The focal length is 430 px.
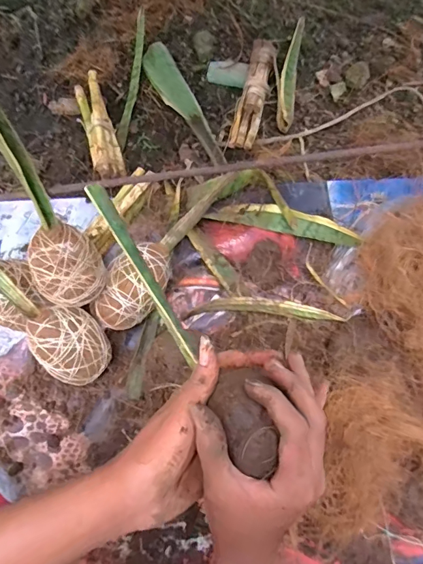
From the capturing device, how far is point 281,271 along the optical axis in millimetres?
502

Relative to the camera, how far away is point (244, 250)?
0.510m

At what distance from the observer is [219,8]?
594 mm

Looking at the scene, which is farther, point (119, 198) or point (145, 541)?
point (119, 198)

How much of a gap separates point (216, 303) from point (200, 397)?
0.223 meters

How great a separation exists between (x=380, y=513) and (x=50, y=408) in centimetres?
36.5

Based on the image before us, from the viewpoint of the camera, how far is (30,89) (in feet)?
1.923

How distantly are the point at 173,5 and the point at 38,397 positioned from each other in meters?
0.549

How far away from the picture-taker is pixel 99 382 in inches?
19.05

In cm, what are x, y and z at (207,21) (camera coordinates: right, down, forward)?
(-0.6, -35.9, 59.0)

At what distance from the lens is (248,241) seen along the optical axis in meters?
0.512

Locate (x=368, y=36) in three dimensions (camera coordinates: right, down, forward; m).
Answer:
(0.214, -0.334, 0.583)

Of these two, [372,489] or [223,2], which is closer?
[372,489]

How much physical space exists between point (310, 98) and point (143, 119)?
0.223m

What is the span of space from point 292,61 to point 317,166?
0.495ft

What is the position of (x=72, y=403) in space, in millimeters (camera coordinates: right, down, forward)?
(-157, 138, 484)

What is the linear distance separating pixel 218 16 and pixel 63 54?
0.722 feet

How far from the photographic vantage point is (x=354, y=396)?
1.331ft

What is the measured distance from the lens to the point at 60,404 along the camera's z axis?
48.4cm

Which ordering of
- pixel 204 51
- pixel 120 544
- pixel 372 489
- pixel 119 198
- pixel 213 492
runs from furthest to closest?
pixel 204 51 > pixel 119 198 > pixel 120 544 > pixel 372 489 > pixel 213 492

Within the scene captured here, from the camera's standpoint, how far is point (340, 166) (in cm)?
53.7

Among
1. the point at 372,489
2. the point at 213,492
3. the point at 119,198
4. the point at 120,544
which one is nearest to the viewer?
the point at 213,492

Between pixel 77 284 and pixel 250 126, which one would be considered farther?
pixel 250 126
